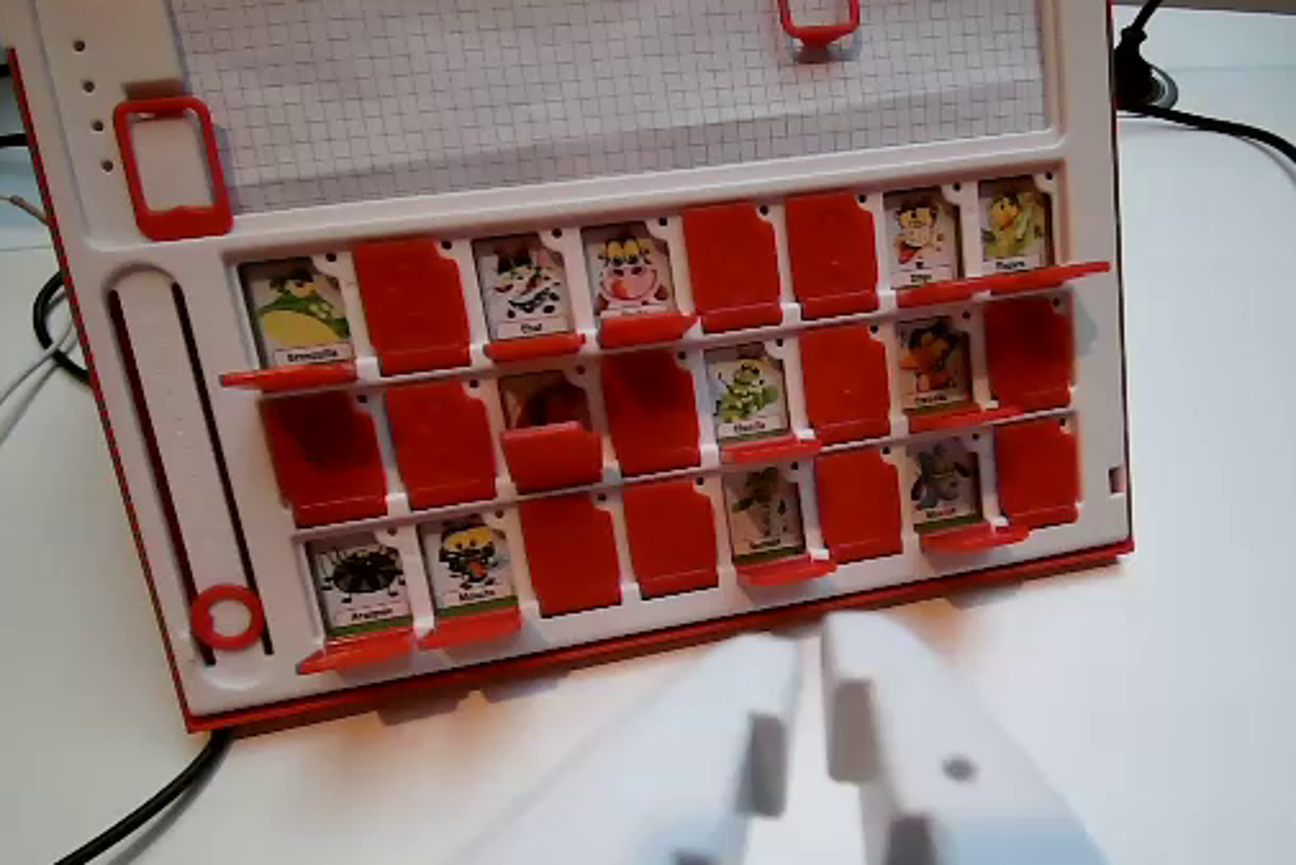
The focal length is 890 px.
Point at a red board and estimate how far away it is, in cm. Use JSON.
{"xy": [440, 419], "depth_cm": 25.8}
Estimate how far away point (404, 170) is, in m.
0.245
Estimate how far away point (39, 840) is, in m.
0.248
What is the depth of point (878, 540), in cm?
29.2
